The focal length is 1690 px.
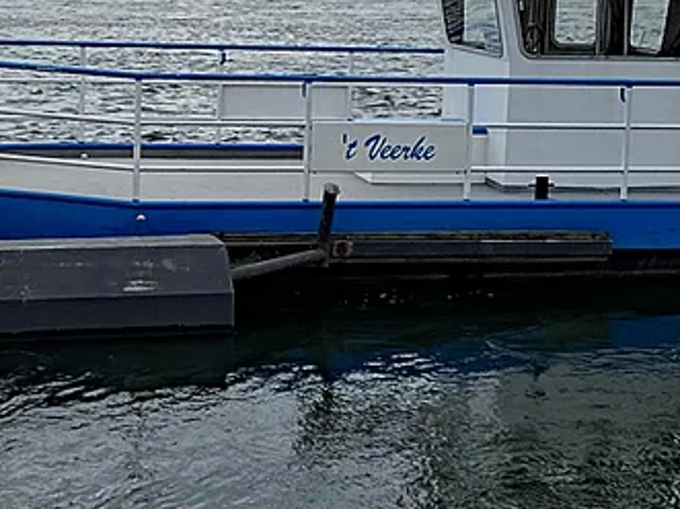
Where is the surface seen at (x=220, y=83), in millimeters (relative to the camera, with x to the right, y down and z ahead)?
(-934, -1346, 13194)

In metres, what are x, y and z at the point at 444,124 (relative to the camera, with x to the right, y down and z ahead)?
(0.80, -1.00, 12.93)

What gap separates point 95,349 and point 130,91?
16260mm

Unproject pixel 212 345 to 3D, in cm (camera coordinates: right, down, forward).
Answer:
(-87, 62, 1152)

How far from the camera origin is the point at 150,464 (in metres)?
9.14

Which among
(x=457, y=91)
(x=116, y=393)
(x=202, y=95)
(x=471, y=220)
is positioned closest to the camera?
(x=116, y=393)

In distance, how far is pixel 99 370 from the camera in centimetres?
1077

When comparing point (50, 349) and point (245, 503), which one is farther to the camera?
point (50, 349)

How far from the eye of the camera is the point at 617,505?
8.90 metres

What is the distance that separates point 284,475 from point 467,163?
4074mm

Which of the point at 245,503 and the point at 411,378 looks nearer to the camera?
the point at 245,503

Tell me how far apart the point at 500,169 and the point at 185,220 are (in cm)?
232

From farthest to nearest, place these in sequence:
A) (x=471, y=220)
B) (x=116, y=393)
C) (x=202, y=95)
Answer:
(x=202, y=95) → (x=471, y=220) → (x=116, y=393)

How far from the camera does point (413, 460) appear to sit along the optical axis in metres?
9.49

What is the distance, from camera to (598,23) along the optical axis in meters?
13.4

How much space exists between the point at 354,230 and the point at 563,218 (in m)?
1.62

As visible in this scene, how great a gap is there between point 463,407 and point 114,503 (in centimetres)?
278

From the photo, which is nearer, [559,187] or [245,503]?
[245,503]

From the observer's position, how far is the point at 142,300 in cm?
1133

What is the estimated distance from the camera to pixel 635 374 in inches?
453

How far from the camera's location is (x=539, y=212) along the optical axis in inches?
502

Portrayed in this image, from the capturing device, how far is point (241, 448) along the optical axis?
31.5ft

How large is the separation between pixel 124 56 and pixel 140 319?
29.2 meters
